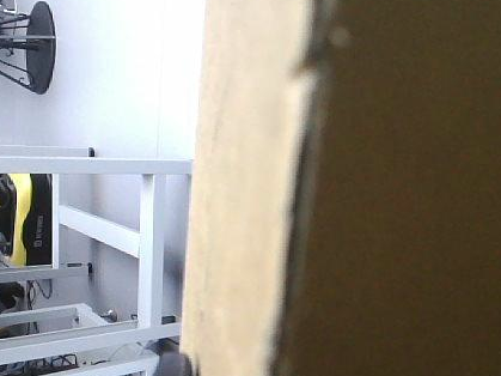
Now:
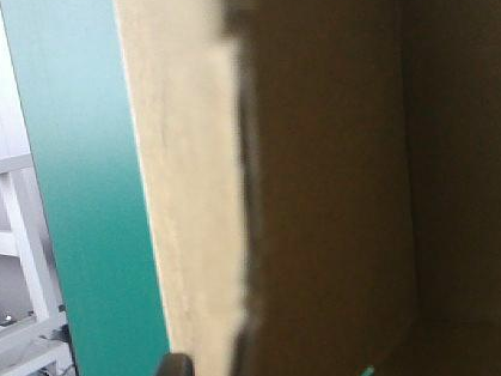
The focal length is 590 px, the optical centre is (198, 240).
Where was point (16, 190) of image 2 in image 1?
[155, 194]
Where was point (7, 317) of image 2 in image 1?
[109, 311]
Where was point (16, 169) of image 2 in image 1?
[161, 173]
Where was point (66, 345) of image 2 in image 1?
[157, 360]
